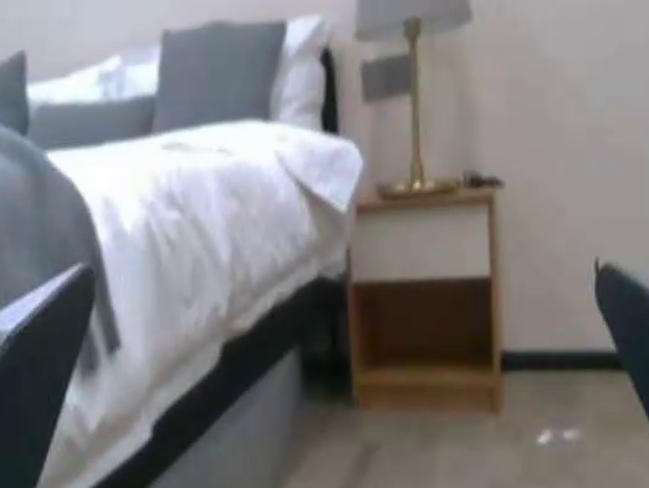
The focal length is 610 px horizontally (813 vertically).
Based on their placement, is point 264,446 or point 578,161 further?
point 578,161

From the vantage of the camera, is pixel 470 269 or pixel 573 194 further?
pixel 573 194

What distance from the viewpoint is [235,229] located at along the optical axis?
106.5cm

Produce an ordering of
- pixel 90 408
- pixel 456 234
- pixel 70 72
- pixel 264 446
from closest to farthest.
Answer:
pixel 90 408 < pixel 264 446 < pixel 456 234 < pixel 70 72

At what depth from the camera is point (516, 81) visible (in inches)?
72.45

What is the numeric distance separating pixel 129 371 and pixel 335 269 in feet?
3.44

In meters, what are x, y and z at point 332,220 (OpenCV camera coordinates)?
(0.018, -0.042, 1.515)

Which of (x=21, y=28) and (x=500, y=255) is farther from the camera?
(x=21, y=28)

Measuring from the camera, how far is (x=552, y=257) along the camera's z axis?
1.85 m

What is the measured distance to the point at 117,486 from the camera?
0.76m

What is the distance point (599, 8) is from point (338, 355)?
1080 millimetres

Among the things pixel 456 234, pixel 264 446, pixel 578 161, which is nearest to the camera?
pixel 264 446

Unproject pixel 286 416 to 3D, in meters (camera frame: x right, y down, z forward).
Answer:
(-0.091, 0.305, 1.426)

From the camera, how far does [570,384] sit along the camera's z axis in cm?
176.7

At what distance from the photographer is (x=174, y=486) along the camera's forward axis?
900 millimetres

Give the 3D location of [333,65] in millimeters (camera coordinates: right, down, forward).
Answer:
(27, -431, 1987)

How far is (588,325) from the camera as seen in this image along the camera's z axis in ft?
6.01

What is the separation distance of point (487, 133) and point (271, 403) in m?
0.98

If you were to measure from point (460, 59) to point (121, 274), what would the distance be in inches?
55.98

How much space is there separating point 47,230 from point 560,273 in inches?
62.26

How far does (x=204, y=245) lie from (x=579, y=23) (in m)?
1.32

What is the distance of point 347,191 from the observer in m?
1.42

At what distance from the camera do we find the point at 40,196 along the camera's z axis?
61.9 centimetres
